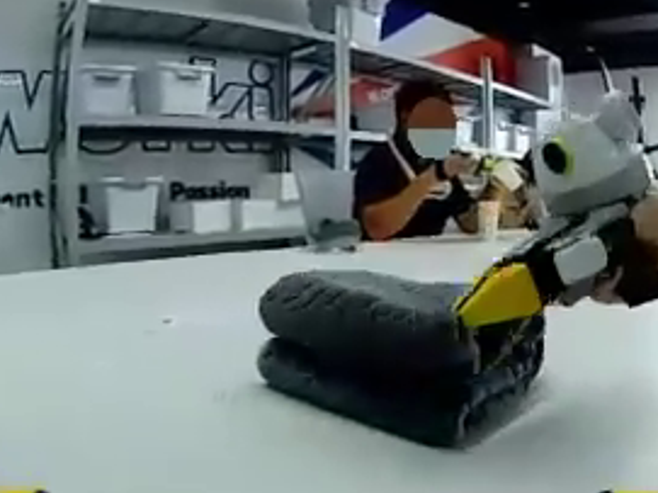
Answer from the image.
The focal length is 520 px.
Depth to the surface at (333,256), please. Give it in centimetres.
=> 120.7
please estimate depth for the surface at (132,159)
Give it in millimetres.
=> 2750
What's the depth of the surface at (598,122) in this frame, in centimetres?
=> 32.2
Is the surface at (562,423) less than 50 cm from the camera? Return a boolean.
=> True
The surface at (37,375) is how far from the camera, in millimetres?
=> 393
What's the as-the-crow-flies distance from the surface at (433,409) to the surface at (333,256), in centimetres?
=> 91.8
